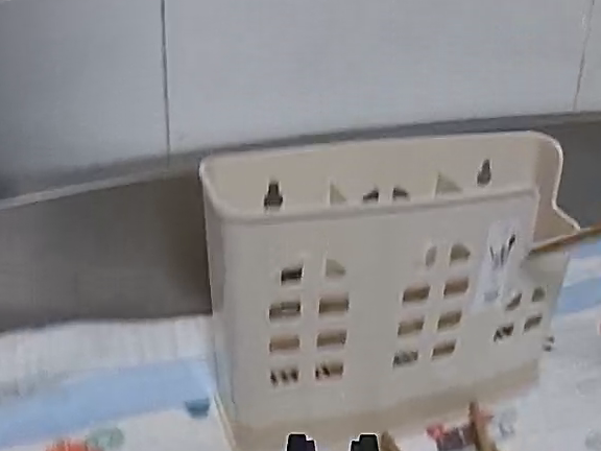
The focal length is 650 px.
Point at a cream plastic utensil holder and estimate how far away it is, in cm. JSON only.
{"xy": [379, 288], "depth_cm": 28.7}
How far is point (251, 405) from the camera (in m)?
0.31
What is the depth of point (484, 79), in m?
0.44
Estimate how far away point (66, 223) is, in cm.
33.4
